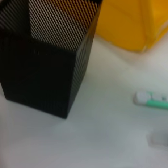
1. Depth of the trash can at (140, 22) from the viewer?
24.9 cm, roughly.
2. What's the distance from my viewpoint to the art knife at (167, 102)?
The art knife at (167, 102) sits about 25.4 cm away.
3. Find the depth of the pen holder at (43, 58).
The depth is 16.6 cm.
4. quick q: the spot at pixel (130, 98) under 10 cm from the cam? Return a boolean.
False
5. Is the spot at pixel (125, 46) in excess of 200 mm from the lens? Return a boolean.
True
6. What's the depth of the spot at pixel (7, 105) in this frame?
Roughly 23.9 cm from the viewpoint.
